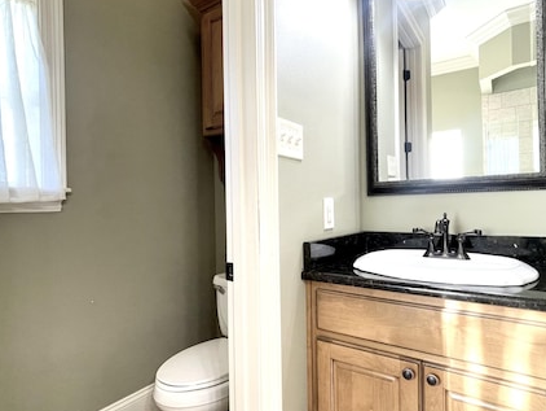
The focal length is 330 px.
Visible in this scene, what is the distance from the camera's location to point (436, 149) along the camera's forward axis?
1381mm

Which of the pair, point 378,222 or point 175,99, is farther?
point 175,99

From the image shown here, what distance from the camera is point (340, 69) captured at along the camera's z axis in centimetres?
143

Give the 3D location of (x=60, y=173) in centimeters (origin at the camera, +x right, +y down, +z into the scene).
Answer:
(-94, -15, 148)

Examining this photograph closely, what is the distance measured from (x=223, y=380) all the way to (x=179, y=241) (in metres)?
0.87

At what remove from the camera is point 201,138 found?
7.08 ft

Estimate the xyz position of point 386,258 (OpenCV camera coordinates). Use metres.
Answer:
(0.42, 0.19, 1.20)

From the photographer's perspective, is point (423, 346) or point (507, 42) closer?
point (423, 346)

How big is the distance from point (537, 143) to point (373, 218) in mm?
678

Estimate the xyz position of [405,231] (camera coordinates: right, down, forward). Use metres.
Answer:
(0.59, 0.11, 1.45)

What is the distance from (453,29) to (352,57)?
1.38ft

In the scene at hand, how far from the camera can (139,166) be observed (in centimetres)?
182

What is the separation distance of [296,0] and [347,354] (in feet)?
4.00

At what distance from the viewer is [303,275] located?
3.79 feet

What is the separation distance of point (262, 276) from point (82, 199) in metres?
1.09

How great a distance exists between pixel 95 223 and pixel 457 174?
1.68 metres

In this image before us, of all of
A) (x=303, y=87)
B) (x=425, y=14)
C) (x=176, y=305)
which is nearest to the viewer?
(x=303, y=87)

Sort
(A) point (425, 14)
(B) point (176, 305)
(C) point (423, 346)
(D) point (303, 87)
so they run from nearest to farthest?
(C) point (423, 346) → (D) point (303, 87) → (A) point (425, 14) → (B) point (176, 305)

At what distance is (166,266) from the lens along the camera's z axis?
194 centimetres

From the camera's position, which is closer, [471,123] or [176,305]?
[471,123]

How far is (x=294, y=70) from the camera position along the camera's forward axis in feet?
3.70

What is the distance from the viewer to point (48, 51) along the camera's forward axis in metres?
1.45

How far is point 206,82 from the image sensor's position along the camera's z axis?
6.18 ft
